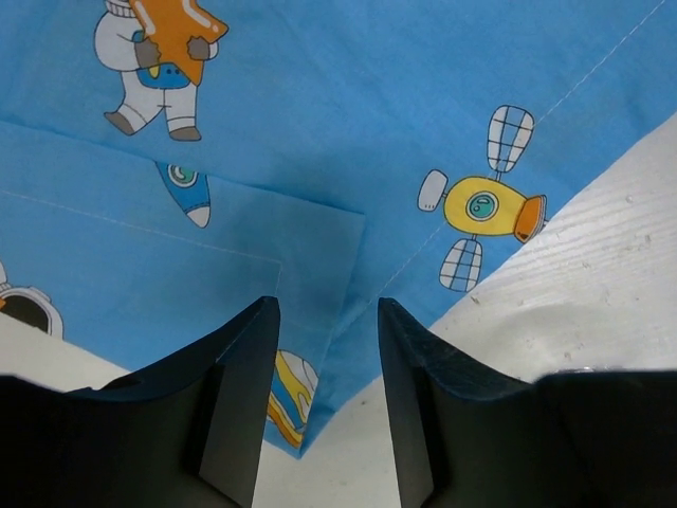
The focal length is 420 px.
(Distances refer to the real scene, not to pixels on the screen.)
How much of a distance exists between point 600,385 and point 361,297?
0.464 feet

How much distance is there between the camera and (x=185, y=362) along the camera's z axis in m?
0.087

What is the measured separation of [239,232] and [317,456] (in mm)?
127

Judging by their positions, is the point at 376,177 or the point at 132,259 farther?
the point at 132,259

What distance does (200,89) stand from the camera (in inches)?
5.75

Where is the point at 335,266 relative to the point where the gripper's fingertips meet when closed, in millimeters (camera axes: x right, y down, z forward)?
(4, -14, 20)

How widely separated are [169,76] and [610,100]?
0.151 metres

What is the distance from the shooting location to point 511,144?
0.145 metres

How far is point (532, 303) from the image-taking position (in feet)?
0.553

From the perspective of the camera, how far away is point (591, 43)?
130mm

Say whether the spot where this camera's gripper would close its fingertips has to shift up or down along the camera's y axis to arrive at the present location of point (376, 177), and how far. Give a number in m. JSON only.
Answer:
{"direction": "up", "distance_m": 0.047}

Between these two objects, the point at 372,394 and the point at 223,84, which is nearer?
the point at 223,84

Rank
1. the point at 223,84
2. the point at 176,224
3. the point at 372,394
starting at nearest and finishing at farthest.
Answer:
the point at 223,84 < the point at 176,224 < the point at 372,394

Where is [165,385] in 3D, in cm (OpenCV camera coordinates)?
(-3.1, 2.2, 7.2)

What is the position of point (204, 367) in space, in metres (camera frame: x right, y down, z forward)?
(-0.028, 0.022, 0.084)

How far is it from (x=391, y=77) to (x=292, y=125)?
38mm

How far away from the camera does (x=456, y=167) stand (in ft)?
0.490

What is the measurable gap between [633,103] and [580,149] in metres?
0.020

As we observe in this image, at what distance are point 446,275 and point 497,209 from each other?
0.107ft

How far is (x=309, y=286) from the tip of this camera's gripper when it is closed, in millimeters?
26

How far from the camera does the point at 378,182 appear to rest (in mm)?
154

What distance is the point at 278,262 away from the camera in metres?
0.170

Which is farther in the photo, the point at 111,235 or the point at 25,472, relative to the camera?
the point at 111,235

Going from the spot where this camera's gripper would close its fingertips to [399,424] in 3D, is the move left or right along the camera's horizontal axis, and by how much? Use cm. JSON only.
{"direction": "right", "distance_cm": 1.8}

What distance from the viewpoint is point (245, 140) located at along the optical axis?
152mm

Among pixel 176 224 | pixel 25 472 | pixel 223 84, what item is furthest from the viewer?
pixel 176 224

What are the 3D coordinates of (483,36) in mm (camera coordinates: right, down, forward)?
(46, -72, 132)
